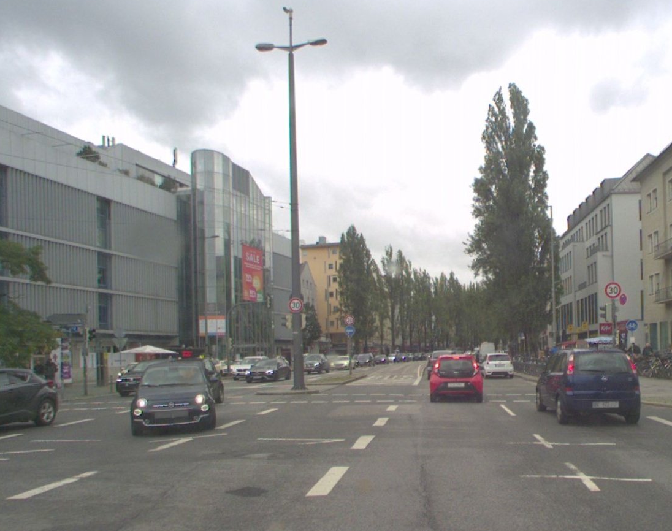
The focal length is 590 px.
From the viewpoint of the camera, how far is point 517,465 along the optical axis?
7425mm

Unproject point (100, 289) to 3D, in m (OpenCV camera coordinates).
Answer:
(-22.22, 2.71, 62.69)

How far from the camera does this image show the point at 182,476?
765cm

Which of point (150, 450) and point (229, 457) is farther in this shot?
point (150, 450)

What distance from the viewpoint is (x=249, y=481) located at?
7.14 m

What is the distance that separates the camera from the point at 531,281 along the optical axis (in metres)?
58.9

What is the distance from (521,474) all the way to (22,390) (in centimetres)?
1291

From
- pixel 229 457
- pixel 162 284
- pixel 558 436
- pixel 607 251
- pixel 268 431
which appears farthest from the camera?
pixel 162 284

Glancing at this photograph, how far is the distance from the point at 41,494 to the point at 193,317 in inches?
2792

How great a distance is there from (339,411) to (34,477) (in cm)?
795

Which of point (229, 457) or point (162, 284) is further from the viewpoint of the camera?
point (162, 284)

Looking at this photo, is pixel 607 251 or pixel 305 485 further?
pixel 607 251

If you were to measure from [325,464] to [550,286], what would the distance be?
57708 mm

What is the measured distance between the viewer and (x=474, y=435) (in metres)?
10.1

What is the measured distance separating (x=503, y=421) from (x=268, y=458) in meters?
5.63

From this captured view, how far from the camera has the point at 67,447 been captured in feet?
37.6

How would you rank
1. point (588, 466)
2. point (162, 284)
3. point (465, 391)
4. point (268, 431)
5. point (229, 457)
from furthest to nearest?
point (162, 284) > point (465, 391) > point (268, 431) > point (229, 457) > point (588, 466)

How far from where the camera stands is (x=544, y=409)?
13.8 m

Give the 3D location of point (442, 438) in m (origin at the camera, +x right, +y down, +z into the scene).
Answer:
(1.89, 2.97, 9.94)

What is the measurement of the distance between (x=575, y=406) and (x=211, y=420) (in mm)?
7489

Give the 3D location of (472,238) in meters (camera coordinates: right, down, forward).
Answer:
(15.88, -3.00, 67.09)

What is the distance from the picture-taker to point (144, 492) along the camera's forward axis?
6.83 meters

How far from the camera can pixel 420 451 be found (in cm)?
864
